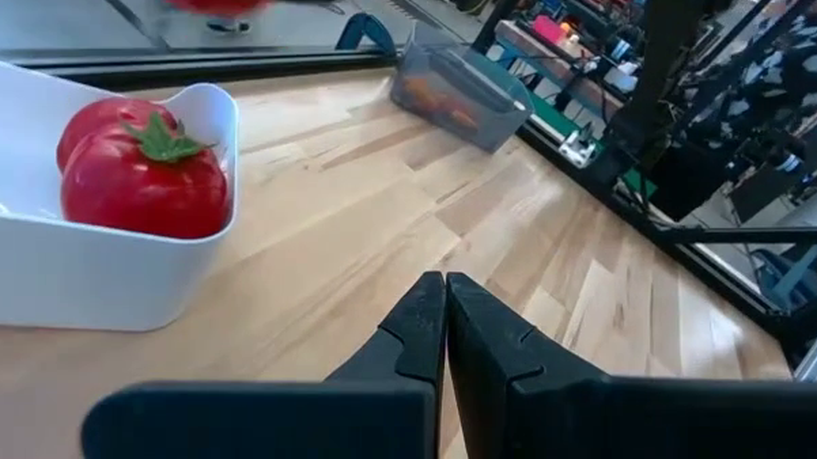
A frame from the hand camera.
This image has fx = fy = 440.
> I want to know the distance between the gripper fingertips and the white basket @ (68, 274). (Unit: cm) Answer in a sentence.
The fingertips are 16.8 centimeters from the white basket @ (68, 274).
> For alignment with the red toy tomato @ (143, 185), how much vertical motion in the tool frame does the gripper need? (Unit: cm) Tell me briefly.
Just 0.2 centimeters up.
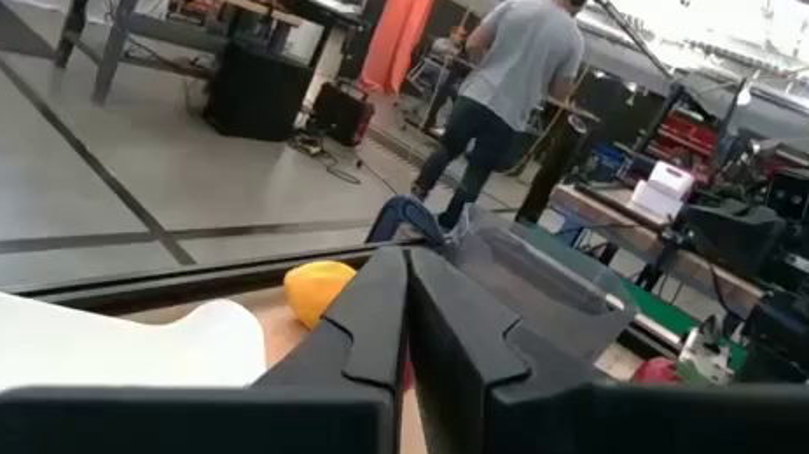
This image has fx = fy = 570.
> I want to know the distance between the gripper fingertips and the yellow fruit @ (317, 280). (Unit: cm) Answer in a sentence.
The fingertips are 33.0 centimeters from the yellow fruit @ (317, 280).
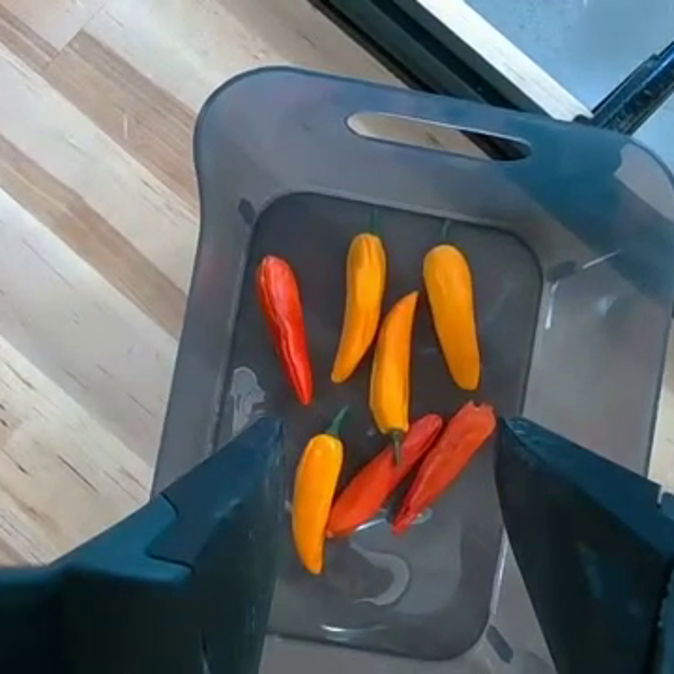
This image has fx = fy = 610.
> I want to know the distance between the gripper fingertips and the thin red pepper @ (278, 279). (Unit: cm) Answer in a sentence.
The fingertips are 13.5 centimeters from the thin red pepper @ (278, 279).
